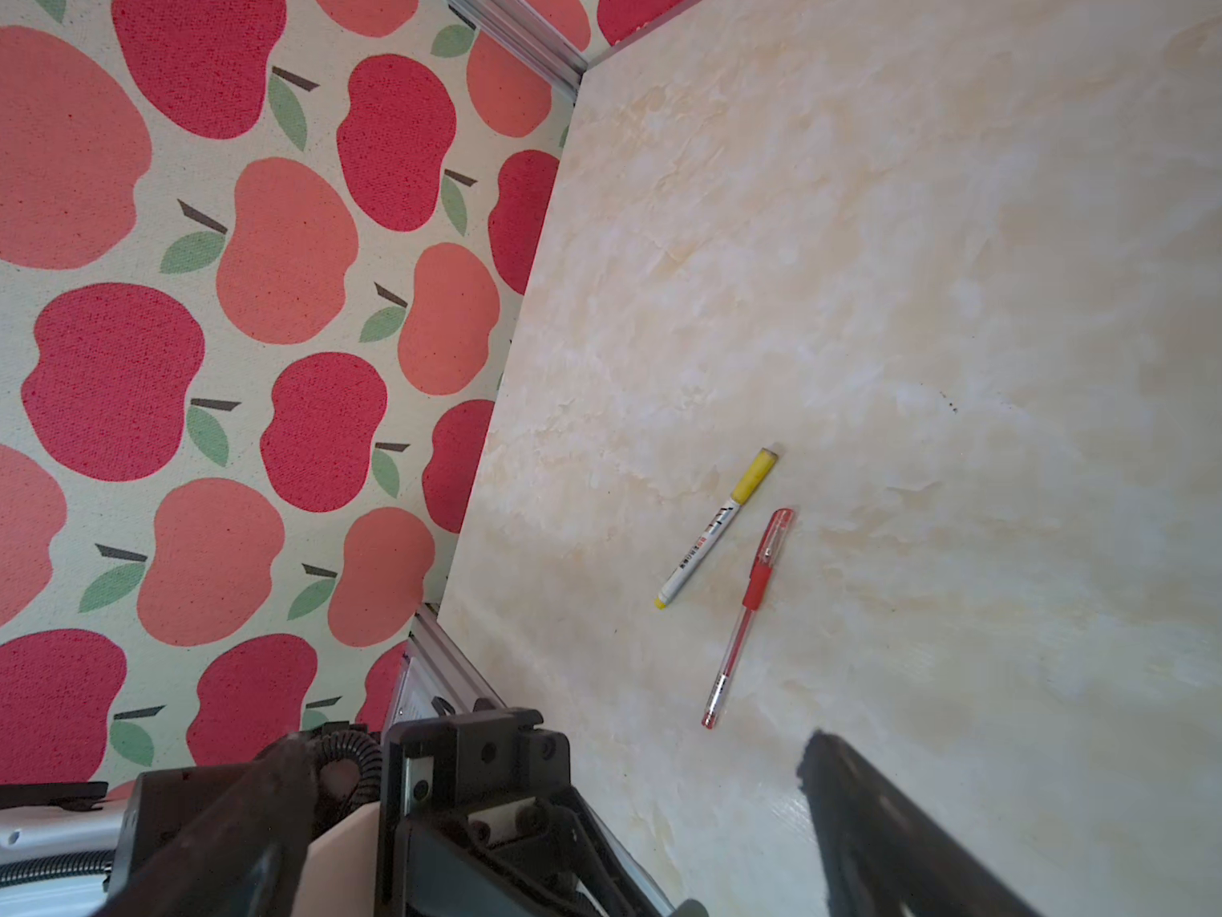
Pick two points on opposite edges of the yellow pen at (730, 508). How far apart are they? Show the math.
Real size ~ 14.2 cm
Endpoints: (658, 608), (772, 451)
Size in the image = sqrt((772 - 658)**2 + (608 - 451)**2) = 194 px
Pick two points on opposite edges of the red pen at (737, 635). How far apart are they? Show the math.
Real size ~ 15.0 cm
Endpoints: (704, 724), (785, 507)
Size in the image = sqrt((785 - 704)**2 + (724 - 507)**2) = 232 px
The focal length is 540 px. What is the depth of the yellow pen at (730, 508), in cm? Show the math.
Distance = focal length * real size / size in the image = 540 * 14.2 / 194 = 39.5 cm
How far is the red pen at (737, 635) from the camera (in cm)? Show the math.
Distance = focal length * real size / size in the image = 540 * 15.0 / 232 = 34.9 cm
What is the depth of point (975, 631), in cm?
27.2
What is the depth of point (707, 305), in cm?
45.6
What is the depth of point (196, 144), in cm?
54.2
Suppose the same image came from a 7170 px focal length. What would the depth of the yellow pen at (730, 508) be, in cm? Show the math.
Distance = focal length * real size / size in the image = 7170 * 14.2 / 194 = 524.8 cm
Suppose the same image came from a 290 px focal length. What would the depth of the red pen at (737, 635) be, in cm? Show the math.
Distance = focal length * real size / size in the image = 290 * 15.0 / 232 = 18.8 cm
